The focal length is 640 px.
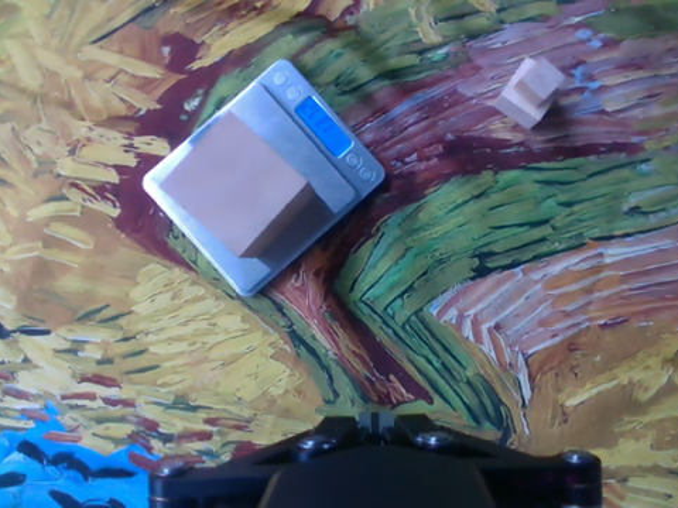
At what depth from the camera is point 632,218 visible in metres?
0.417

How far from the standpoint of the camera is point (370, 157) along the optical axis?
42.1 centimetres

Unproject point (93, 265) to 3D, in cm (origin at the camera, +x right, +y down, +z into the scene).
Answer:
(-16.1, 0.8, 43.7)

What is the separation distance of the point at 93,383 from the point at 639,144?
39.7cm

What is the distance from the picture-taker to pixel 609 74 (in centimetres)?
42.0

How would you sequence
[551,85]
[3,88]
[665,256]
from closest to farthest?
[551,85]
[665,256]
[3,88]

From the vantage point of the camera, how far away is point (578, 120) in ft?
1.380

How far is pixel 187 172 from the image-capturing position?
35.9 cm

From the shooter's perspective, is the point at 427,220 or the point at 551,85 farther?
the point at 427,220

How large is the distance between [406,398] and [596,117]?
228mm

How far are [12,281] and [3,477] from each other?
0.129m

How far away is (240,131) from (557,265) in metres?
0.223

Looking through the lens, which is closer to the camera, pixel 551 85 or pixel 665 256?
pixel 551 85

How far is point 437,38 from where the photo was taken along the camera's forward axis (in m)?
0.427

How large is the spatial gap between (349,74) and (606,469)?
0.313 meters

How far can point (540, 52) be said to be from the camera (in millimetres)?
423

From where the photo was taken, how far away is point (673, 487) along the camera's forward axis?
41.0 cm

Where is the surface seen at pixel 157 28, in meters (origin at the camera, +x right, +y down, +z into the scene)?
(-0.120, -0.150, 0.436)

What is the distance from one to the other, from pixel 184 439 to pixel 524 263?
0.254 m

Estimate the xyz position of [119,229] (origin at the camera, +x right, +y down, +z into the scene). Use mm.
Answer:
(-145, -16, 437)

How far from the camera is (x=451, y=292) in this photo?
422 millimetres

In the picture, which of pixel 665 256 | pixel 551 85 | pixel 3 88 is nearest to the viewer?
pixel 551 85

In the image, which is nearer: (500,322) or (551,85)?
(551,85)
